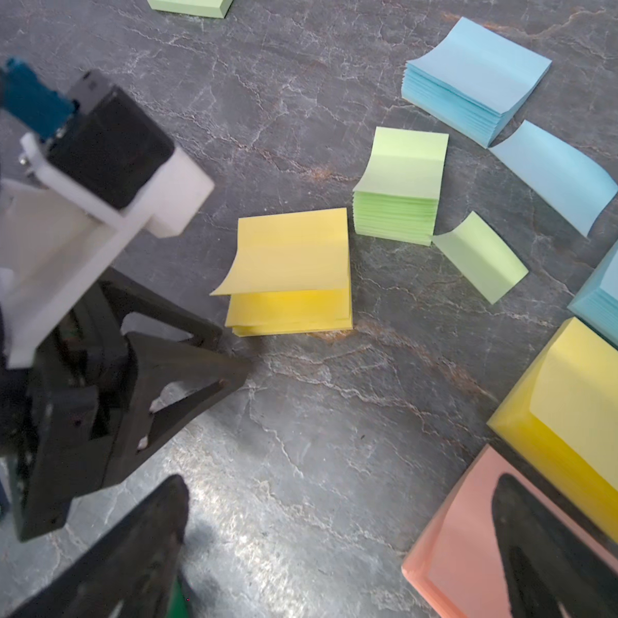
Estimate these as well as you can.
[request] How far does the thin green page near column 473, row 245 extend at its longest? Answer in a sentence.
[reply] I'd put the thin green page near column 473, row 245 at 2 inches.
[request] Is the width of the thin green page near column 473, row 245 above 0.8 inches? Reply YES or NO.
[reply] YES
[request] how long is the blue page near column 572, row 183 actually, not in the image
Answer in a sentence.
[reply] That's around 3 inches.
